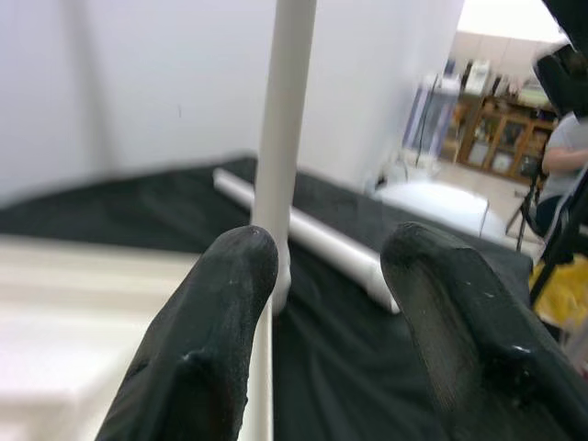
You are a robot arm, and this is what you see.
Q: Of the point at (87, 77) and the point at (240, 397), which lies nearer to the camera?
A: the point at (240, 397)
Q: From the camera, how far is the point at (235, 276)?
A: ~7.1cm
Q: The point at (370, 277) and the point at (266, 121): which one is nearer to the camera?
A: the point at (266, 121)
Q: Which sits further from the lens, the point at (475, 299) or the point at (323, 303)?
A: the point at (323, 303)
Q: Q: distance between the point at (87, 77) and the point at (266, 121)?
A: ~29.7cm
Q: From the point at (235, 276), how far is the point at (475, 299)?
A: ~4.3cm
